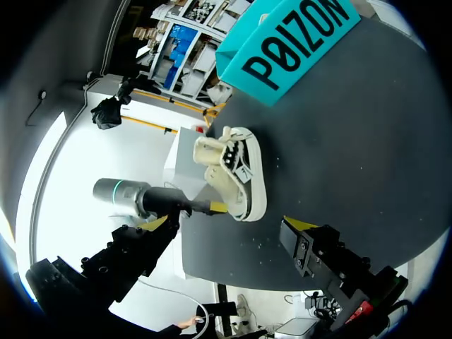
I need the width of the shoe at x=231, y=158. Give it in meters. About 0.125 m.
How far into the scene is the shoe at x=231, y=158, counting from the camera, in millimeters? About 309 mm.
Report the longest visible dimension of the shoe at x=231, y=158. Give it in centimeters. close to 18.9 cm
